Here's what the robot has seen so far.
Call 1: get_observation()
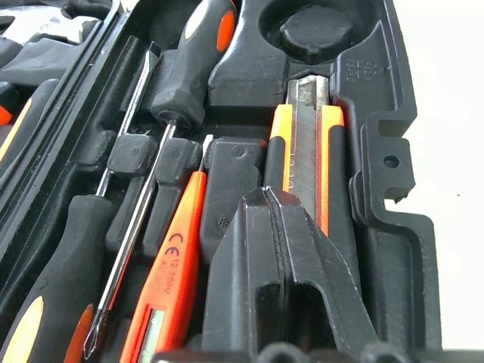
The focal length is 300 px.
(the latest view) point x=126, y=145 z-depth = 13 cm
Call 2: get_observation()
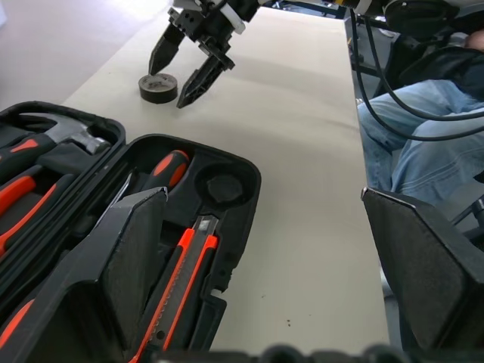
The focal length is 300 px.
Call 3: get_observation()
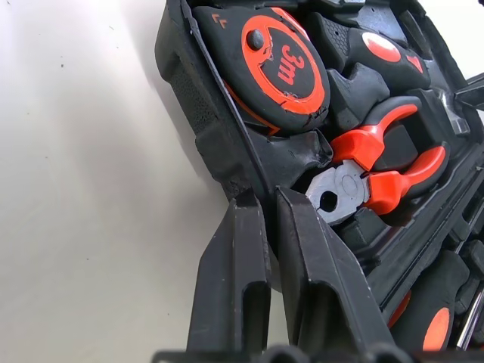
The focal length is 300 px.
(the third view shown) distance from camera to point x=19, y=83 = 11 cm
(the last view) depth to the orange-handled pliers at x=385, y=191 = 13 cm
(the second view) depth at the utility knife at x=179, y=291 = 21 cm
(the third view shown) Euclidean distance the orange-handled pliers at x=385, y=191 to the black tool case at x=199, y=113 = 9 cm
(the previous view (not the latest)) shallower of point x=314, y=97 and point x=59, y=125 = point x=59, y=125
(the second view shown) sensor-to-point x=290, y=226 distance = 28 cm
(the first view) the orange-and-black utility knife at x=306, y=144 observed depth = 12 cm
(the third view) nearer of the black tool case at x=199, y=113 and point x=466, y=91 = the black tool case at x=199, y=113
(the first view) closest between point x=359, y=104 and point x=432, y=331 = point x=432, y=331
